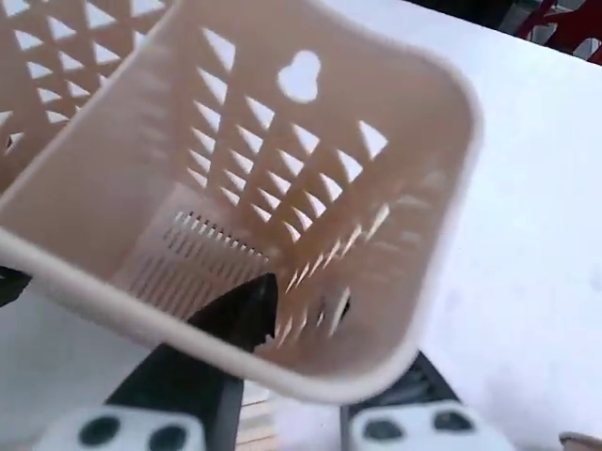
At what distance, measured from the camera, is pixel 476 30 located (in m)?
0.312

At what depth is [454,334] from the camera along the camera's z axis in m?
0.226

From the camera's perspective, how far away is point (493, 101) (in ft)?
0.947

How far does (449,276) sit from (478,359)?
0.148 ft

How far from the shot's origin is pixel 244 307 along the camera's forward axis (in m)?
0.118

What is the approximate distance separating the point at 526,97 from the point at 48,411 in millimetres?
334

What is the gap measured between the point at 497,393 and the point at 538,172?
14.0cm

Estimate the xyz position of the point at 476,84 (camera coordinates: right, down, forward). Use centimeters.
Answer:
(11.5, -9.8, 29.3)

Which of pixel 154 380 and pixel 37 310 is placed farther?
pixel 37 310

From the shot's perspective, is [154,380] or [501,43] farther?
[501,43]

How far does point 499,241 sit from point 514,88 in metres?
0.118

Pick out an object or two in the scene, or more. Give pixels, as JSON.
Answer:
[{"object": "beige plastic basket", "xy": [283, 160]}]

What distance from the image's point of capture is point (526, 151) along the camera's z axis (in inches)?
10.86

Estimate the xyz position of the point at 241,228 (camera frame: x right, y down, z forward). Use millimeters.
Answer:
(-34, 1, 215)

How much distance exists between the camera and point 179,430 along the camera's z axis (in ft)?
0.241

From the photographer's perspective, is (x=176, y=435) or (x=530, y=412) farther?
(x=530, y=412)

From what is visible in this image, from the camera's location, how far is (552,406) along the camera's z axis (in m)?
0.218

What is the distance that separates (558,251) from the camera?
0.251 meters
